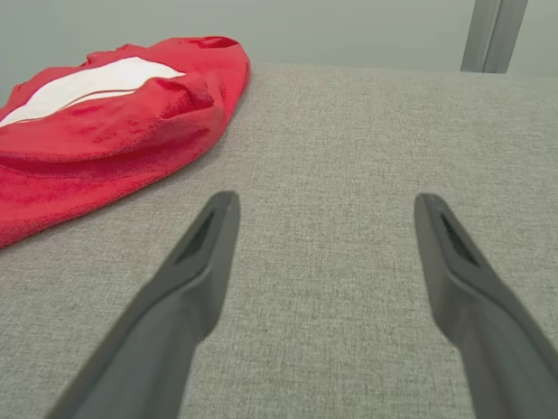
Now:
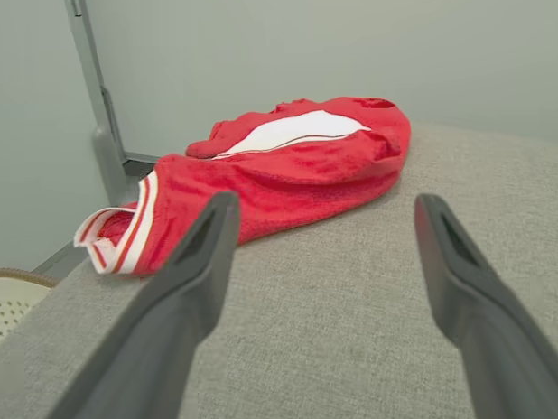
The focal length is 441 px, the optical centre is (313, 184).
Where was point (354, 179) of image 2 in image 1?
[147, 145]
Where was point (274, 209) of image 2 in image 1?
[34, 200]
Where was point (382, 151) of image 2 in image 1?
[182, 103]
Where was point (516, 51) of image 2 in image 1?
out of view
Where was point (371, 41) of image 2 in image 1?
out of view
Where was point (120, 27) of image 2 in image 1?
out of view
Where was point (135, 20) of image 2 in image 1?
out of view
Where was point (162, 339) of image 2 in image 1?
on the gripper
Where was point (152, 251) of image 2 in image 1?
out of view
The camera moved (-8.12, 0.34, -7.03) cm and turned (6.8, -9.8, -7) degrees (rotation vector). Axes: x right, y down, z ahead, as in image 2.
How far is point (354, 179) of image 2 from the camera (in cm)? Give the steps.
Match in image 1: (147, 145)
Lens distortion: small
Without the rotation = (147, 145) rotated by (-6.8, 9.8, 7) degrees = (232, 184)
Disparity in x = 232 − 354 = -122 px
Pixels from centre = 232 − 313 = -81 px
Depth = (focal length × move right − pixels from centre × move ahead) ÷ disparity = (441 × (-8.12) − (-81) × (-7.03)) ÷ (-122) = (-3580.92 − 569.43) ÷ (-122) = -4150.35 ÷ (-122) = 34.0 cm
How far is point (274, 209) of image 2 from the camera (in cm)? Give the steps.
Match in image 1: (34, 200)
Lens distortion: small
Without the rotation = (34, 200) rotated by (-6.8, 9.8, 7) degrees = (126, 222)
Disparity in x = 126 − 274 = -148 px
Pixels from centre = 126 − 313 = -187 px
Depth = (focal length × move right − pixels from centre × move ahead) ÷ disparity = (441 × (-8.12) − (-187) × (-7.03)) ÷ (-148) = (-3580.92 − 1314.61) ÷ (-148) = -4895.53 ÷ (-148) = 33.1 cm
